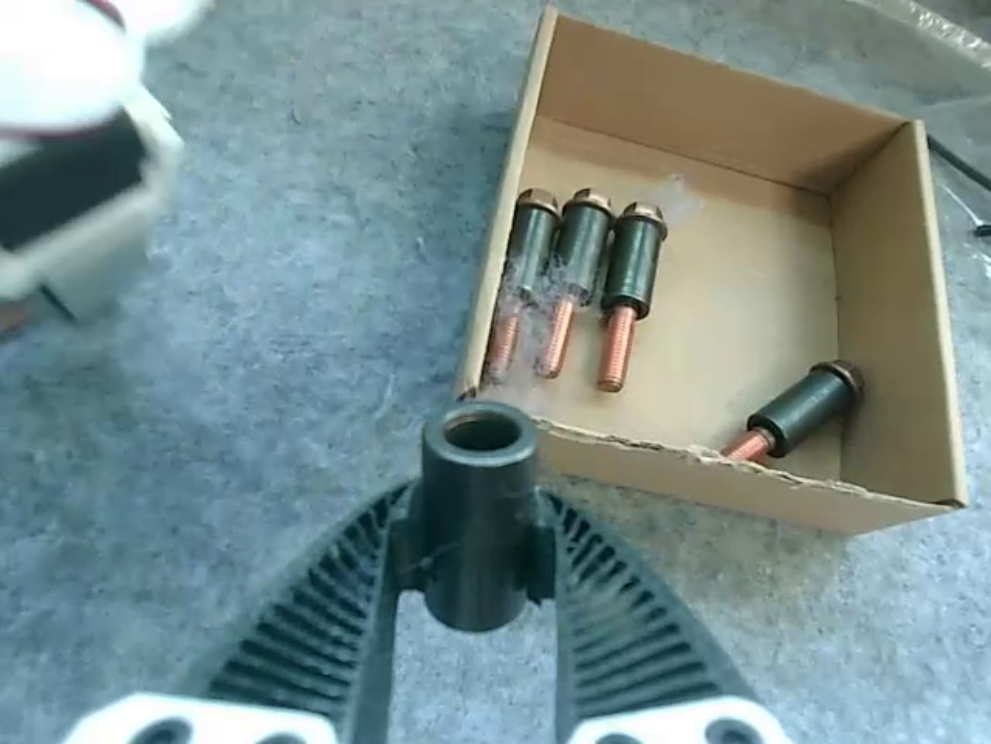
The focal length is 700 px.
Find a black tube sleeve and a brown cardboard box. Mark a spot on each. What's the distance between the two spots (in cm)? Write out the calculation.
Black tube sleeve: pixel (473, 589), depth ~ 11.5 cm
Brown cardboard box: pixel (683, 117), depth ~ 28.3 cm
Difference across the image ~ 15.8 cm
Depth difference = 28.3 - 11.5 = 16.8 cm
Straight-line distance = sqrt(difference across the image**2 + depth difference**2) = sqrt(15.8**2 + 16.8**2) = 23.1 cm
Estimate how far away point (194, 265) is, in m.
0.24
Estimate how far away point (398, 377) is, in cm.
23.6
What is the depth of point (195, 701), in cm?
7.4
